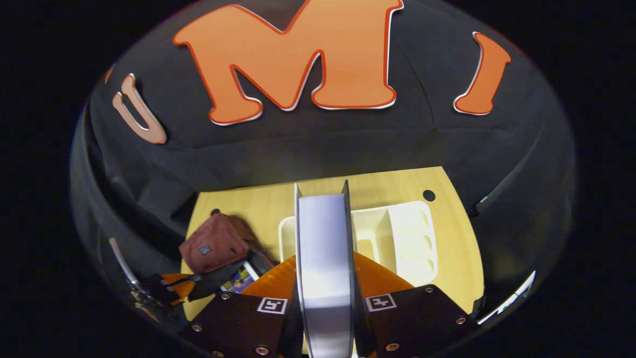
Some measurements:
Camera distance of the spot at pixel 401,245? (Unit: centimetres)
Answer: 33 cm or so.
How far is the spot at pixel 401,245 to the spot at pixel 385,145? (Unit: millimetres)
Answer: The distance is about 293 mm.
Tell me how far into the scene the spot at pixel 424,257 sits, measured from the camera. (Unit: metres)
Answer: I'd say 0.31 m.
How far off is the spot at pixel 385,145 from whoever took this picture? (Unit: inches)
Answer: Looks like 17 in.
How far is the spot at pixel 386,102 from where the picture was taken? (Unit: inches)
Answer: The depth is 11 in.
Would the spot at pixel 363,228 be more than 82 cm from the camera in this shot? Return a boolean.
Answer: False
